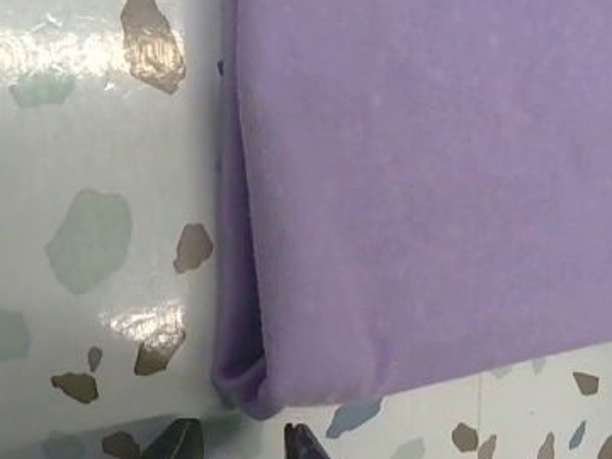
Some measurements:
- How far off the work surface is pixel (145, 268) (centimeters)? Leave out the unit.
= 0.0
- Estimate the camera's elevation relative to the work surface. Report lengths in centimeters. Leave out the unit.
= 13.1
